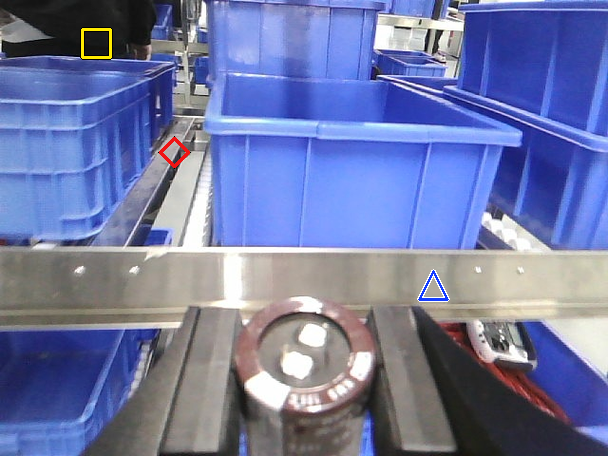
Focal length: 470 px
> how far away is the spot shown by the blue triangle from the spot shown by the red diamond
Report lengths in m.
about 0.648 m
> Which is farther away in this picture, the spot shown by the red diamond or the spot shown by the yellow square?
the spot shown by the yellow square
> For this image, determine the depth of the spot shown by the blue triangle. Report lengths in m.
about 0.585 m
